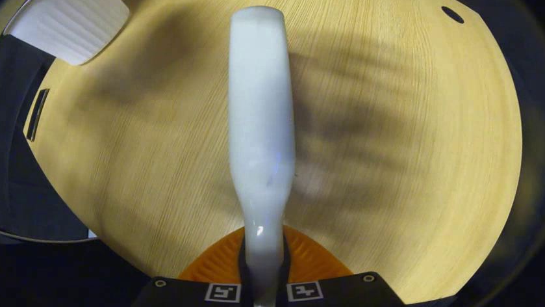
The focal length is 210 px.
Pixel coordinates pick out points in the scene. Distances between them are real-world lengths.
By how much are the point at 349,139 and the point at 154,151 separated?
0.644 ft

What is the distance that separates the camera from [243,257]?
0.101 metres

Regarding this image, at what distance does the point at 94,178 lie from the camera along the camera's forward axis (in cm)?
20.3

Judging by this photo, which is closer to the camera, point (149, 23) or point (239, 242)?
point (239, 242)

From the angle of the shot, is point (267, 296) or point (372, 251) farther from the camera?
point (372, 251)

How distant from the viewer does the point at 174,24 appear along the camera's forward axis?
21.6 centimetres

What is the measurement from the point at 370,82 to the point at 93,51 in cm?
41.7

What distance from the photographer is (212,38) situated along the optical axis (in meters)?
0.206

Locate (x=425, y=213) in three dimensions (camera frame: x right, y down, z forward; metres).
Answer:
(0.155, 0.070, 0.159)

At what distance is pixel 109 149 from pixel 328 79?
273 millimetres

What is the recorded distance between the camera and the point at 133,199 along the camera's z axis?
19.3 cm

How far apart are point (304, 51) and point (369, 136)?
4.65 inches

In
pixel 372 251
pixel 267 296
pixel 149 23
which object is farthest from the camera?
pixel 149 23

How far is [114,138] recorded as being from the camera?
204 mm

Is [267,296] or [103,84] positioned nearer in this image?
[267,296]

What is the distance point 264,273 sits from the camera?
0.308 feet

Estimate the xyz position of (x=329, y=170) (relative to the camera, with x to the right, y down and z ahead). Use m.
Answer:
(0.050, 0.017, 0.176)

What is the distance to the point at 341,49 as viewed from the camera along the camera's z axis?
0.623 feet

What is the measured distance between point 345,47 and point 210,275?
251 millimetres

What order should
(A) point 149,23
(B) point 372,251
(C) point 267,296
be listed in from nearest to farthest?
1. (C) point 267,296
2. (B) point 372,251
3. (A) point 149,23

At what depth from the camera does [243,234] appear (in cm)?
12.5

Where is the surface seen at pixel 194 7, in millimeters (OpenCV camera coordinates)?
(-110, -242, 217)
